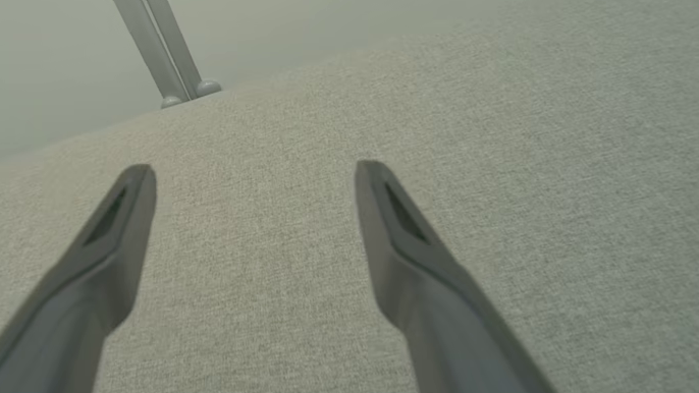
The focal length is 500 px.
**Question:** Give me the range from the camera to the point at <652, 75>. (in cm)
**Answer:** 33.9 cm.

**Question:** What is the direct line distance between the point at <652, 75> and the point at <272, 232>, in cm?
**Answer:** 24.8 cm.

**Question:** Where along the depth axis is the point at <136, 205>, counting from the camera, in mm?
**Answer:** 88 mm.

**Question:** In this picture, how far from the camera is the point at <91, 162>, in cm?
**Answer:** 40.2 cm.

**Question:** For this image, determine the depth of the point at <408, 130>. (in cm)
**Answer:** 34.0 cm.

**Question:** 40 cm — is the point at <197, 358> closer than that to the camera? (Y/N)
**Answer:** Y.

